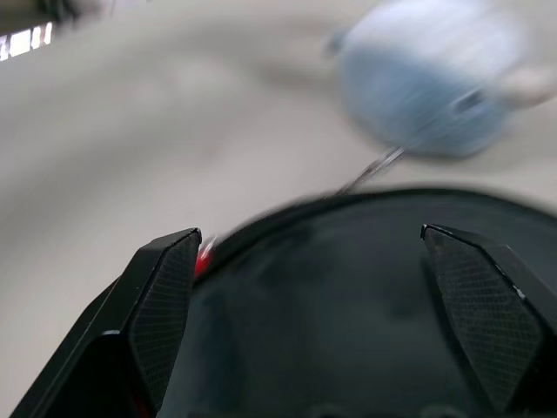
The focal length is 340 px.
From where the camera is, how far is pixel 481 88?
13.7cm

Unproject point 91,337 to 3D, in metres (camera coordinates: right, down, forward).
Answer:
(-0.030, 0.022, 0.057)

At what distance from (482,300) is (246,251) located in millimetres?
75

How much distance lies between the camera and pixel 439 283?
0.314ft

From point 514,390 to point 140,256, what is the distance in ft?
0.260

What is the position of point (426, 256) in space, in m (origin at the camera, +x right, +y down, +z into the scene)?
(0.047, 0.015, 0.105)

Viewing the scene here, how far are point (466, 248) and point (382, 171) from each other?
0.087 metres

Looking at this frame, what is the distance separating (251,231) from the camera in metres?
0.132

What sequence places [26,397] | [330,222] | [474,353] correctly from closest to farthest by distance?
1. [26,397]
2. [474,353]
3. [330,222]

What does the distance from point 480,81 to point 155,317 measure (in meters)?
0.147

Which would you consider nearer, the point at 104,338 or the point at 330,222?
the point at 104,338

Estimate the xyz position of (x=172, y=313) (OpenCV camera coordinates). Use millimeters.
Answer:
(-24, 25, 81)

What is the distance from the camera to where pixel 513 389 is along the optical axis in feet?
0.212

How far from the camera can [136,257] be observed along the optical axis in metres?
0.074

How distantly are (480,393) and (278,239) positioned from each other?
0.074 metres

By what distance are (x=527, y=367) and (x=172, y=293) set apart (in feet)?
0.240

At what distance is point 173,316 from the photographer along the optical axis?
3.23 inches

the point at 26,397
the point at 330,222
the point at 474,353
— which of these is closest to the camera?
the point at 26,397

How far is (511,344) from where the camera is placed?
66 mm

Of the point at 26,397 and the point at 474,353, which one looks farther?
the point at 474,353

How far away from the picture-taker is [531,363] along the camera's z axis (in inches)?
2.40

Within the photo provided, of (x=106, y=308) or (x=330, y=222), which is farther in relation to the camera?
(x=330, y=222)

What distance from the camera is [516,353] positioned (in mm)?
64
